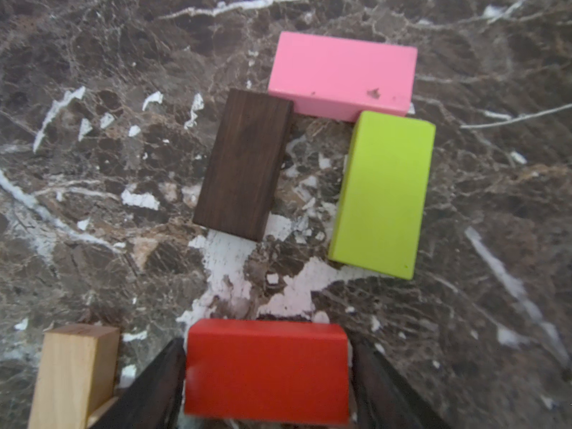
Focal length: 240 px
**Question:** Determine whether the pink block at column 340, row 74 is positioned to the right of the gripper in the frame.
**Answer:** Yep

**Question:** Which one is less far from the gripper tips: the red block at column 266, row 371 or the green block at column 383, row 193?
**Answer:** red block

**Question:** From the wrist camera, does the dark brown block at column 242, row 165 show up left or right of the gripper?
**Answer:** left

**Question:** I'm trying to aim at the tan block at column 75, row 374 — tell me the sideways and up/down shift. (in centimetres) Just the number. Count right and down as positive.
**Answer:** -7.8, +1.0

**Question:** 7.8cm forward along the gripper axis — would that still leave it short of the dark brown block at column 242, row 165?
**Answer:** Nope

